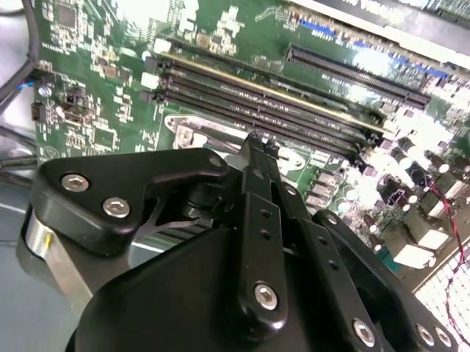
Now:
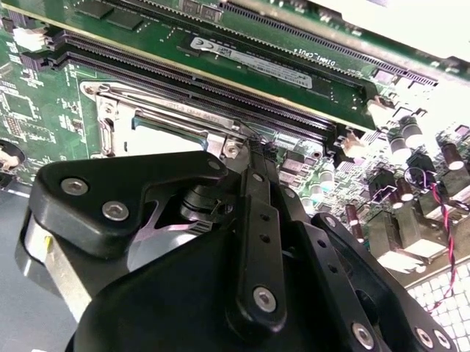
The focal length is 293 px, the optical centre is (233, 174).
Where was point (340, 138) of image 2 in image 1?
[363, 150]
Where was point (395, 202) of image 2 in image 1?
[404, 204]
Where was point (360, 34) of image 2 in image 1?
[406, 50]
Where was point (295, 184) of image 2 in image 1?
[323, 198]
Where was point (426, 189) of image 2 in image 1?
[427, 187]
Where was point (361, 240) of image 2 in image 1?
[379, 246]
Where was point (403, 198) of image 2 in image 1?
[410, 200]
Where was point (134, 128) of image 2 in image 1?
hidden
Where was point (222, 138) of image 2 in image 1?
hidden
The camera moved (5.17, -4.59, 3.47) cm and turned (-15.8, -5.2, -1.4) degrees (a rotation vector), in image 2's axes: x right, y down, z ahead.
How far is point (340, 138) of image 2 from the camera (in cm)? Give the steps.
In image 1: (363, 150)
Lens distortion: small
With the camera's turn undone = (363, 150) rotated by (15.8, 5.2, 1.4) degrees = (408, 65)
Shift in y = 65 - 138 = -73 px
Pixels from centre = 65 - 174 = -109 px
Depth = (focal length * move down - pixels from centre * move ahead) / shift = (293 * (-4.59) - (-109) * 3.47) / (-73) = (-1344.87 - (-378.23)) / (-73) = -966.64 / (-73) = 13.2 cm
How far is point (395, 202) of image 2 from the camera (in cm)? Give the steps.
In image 1: (404, 204)
Lens distortion: small
With the camera's turn undone = (404, 204) rotated by (15.8, 5.2, 1.4) degrees = (444, 127)
Shift in y = 127 - 202 = -75 px
Pixels from centre = 127 - 174 = -47 px
Depth = (focal length * move down - pixels from centre * move ahead) / shift = (293 * (-4.59) - (-47) * 3.47) / (-75) = (-1344.87 - (-163.09)) / (-75) = -1181.78 / (-75) = 15.8 cm
